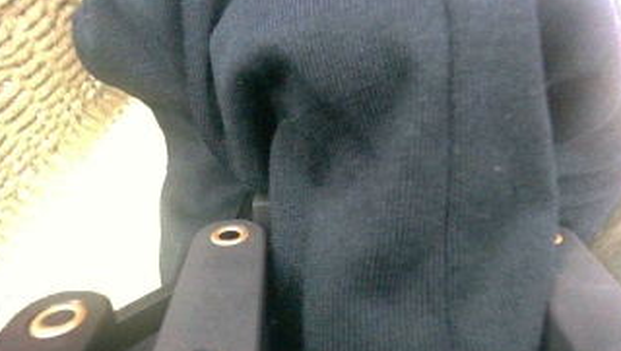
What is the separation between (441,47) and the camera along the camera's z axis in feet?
0.196

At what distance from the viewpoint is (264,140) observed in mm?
80

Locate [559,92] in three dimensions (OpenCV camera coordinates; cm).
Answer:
(4.6, -1.5, 7.5)

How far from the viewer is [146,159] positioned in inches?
12.76

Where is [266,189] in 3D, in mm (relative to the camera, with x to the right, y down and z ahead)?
(-9, 3, 87)

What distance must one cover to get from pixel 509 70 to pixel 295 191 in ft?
0.127

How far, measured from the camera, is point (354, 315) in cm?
6.4

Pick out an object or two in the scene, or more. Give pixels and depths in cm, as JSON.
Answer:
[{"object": "thick dark knit wad", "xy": [392, 148], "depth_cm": 6.3}]

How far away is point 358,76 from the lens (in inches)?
2.47

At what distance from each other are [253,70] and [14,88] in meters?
0.307

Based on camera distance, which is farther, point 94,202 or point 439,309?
point 94,202

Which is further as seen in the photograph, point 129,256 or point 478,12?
point 129,256

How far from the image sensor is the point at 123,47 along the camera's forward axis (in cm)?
9.8

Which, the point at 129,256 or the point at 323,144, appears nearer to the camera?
the point at 323,144

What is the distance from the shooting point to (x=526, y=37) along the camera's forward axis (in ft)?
0.195

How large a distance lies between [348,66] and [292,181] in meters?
0.022

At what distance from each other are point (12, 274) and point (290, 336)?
1.018ft

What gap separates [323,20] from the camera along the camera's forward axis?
0.064m
